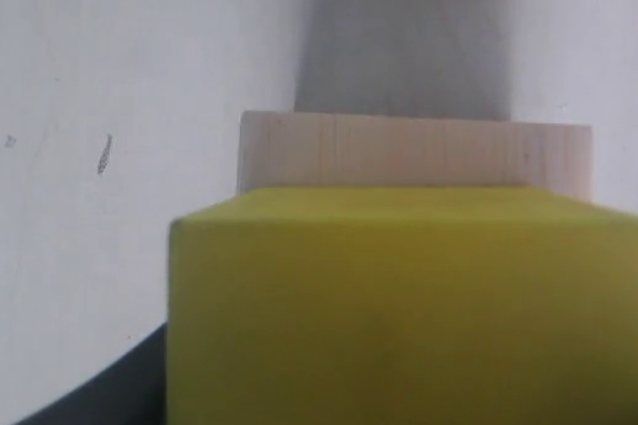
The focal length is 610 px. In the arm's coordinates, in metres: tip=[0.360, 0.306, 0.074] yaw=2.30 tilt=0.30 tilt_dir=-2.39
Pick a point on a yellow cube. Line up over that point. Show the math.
Yellow cube: pixel (365, 329)
Where the gripper would land: (399, 320)
Error right in the picture ~ -0.006 m
Error up in the picture ~ 0.016 m
Picture right, in the arm's axes = (cos(yaw), sin(yaw)) = (cos(2.30), sin(2.30)) = (-0.666, 0.746)
Picture up, in the arm's axes = (-sin(yaw), cos(yaw)) = (-0.746, -0.666)
Move = error right * picture right + error up * picture up = -0.006 * (-0.666, 0.746) + 0.016 * (-0.746, -0.666) = (-0.008, -0.015) m
Target = tip + move = (0.360, 0.306) + (-0.008, -0.015) = (0.352, 0.291) m
Distance to move = sqrt((-0.008)**2 + (-0.015)**2) = 0.017 m
Lined up before moving (within 0.02 m)? 0.017 < 0.02, so yes
